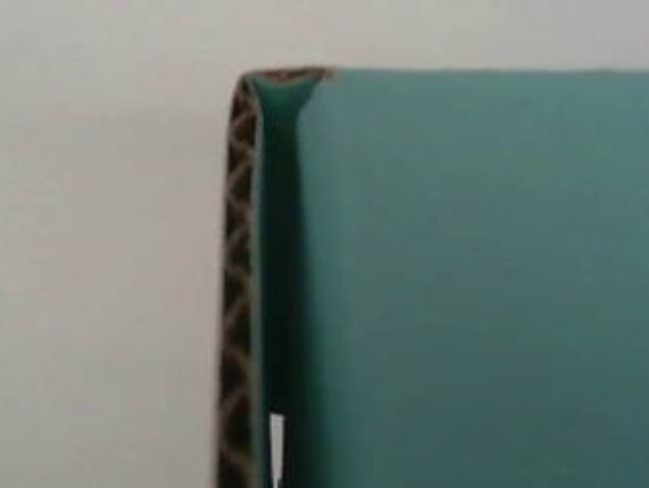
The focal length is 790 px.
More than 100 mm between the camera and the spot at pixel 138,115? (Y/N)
Y
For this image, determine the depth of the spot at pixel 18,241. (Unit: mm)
235 mm
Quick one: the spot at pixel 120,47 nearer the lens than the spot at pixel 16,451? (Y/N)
N
